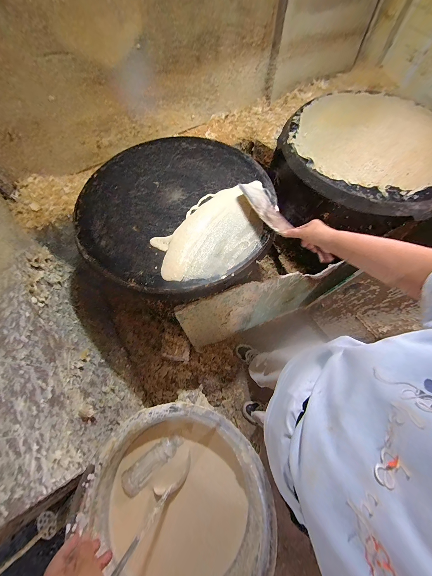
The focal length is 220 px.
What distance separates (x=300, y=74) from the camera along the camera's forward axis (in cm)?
102.6

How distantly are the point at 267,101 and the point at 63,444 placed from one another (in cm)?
142.7

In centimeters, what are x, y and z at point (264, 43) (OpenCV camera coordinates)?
(19.1, -97.3, 86.1)

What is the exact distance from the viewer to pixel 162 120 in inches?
34.38

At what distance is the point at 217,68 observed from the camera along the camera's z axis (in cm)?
84.4

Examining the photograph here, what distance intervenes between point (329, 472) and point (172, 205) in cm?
67.2

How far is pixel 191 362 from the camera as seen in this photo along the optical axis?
113.0 cm

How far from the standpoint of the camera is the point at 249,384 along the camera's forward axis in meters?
1.174

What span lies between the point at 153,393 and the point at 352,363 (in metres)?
1.002

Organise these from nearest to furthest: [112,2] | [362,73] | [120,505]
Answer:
[120,505] → [112,2] → [362,73]

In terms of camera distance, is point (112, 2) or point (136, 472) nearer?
point (136, 472)

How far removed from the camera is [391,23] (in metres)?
0.873

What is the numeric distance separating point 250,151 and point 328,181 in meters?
0.457

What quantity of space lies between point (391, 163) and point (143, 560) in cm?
124.8

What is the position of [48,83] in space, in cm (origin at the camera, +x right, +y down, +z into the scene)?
(-49.8, -60.6, 64.3)

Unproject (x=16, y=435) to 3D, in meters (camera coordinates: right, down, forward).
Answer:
(-0.350, 0.260, 0.381)

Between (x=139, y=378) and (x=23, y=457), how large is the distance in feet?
2.393

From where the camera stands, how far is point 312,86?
3.220 ft

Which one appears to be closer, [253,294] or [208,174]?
[208,174]

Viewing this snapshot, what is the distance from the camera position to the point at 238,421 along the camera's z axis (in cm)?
105.8

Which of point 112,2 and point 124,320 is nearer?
point 112,2

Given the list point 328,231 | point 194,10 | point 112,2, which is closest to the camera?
point 328,231

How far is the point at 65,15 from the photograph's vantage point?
0.570 m
